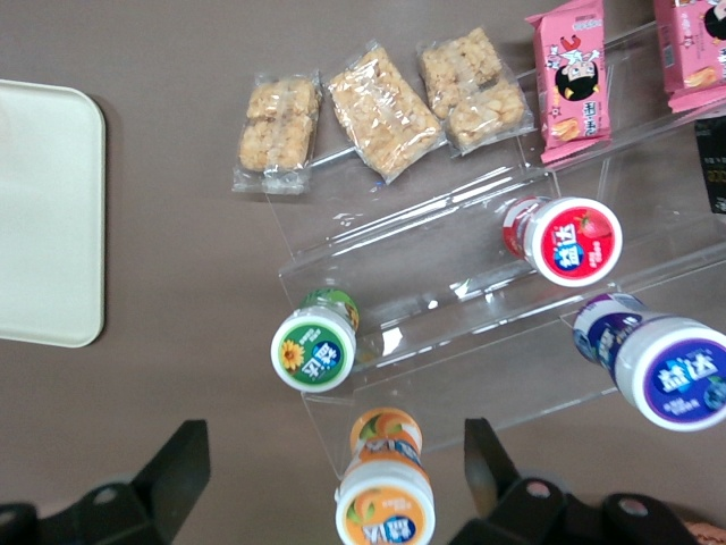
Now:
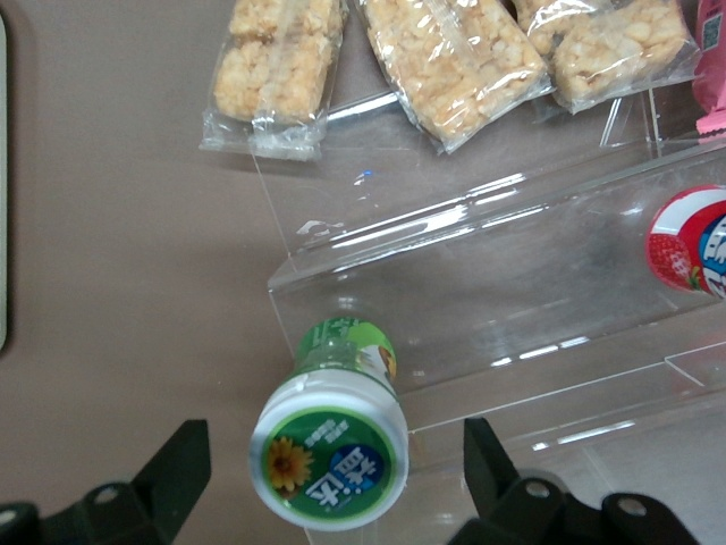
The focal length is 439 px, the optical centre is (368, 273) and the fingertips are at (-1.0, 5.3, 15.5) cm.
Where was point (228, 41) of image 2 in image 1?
[246, 123]
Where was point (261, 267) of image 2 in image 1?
[274, 266]
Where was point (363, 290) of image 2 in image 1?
[336, 272]
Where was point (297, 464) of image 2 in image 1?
[296, 354]
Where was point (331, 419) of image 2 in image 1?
[312, 328]
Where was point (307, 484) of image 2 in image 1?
[302, 365]
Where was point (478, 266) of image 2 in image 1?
[405, 253]
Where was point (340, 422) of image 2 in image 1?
[316, 330]
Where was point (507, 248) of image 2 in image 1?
[422, 240]
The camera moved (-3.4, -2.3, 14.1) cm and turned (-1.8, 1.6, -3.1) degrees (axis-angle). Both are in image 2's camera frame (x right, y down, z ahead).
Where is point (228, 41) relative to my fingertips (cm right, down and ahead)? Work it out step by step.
In image 1: (246, 123)
Lens distortion: small
Corrected for the turn = (246, 123) rotated by (1.8, -1.6, 3.1) degrees = (240, 99)
Shift in y = 99 - 41 = 58 px
Pixels from centre = 99 - 273 = -174 px
Depth = (focal length * move down - pixels from centre * move ahead) / shift = (439 * (-2.3) - (-174) * 14.1) / 58 = (-1009.7 - (-2453.4)) / 58 = 1443.7 / 58 = 24.9 cm
Right of the camera: about -8.0 cm
Down from the camera: about -13.4 cm
Offset = (right, down, depth) - fingertips = (-8.0, -13.4, 24.9) - (-1.0, 5.3, 15.5) = (-7.0, -18.7, 9.4) cm
If I closed now, would that point be between the fingertips? no
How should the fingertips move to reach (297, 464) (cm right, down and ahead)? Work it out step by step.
In image 1: (296, 354)
Lens distortion: small
Corrected for the turn = (296, 354) rotated by (1.8, -1.6, 3.1) degrees = (280, 336)
Shift in y = 336 - 464 = -128 px
Pixels from centre = 336 - 273 = 63 px
Depth = (focal length * move down - pixels from centre * move ahead) / shift = (439 * (-2.3) - 63 * 14.1) / (-128) = (-1009.7 - 888.3) / (-128) = -1898 / (-128) = 14.8 cm
Right of the camera = (x - centre x) * depth / focal length = (297 - 368) * 14.8 / 439 = -2.4 cm
Down from the camera = (y - centre y) * depth / focal length = (464 - 273) * 14.8 / 439 = 6.4 cm
Offset = (right, down, depth) - fingertips = (-2.4, 6.4, 14.8) - (-1.0, 5.3, 15.5) = (-1.4, 1.1, -0.7) cm
If I closed now, would that point be between the fingertips? maybe
